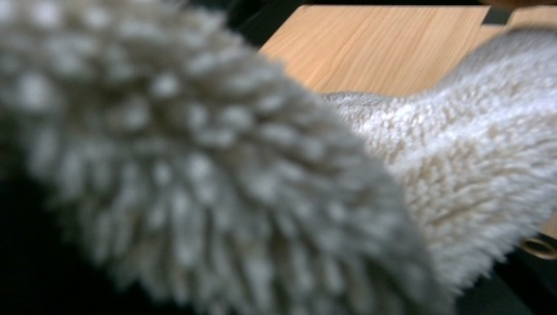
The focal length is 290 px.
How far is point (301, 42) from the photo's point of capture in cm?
36.3

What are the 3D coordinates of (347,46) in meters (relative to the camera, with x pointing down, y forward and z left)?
(-0.130, 0.332, -0.080)

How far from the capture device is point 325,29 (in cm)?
36.9

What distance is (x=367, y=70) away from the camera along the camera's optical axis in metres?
0.293

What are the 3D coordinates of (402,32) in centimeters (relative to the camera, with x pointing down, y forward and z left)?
(-14.3, 32.3, -14.1)

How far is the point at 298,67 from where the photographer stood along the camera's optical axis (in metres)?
0.325

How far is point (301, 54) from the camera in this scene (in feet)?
1.127

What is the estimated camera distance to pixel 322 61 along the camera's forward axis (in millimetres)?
324

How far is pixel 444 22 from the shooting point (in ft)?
1.028

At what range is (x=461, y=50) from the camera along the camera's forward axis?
10.88 inches

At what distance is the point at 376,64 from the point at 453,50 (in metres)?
0.074

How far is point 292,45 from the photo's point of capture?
1.192ft

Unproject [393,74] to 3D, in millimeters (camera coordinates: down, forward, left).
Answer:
(-82, 280, -113)
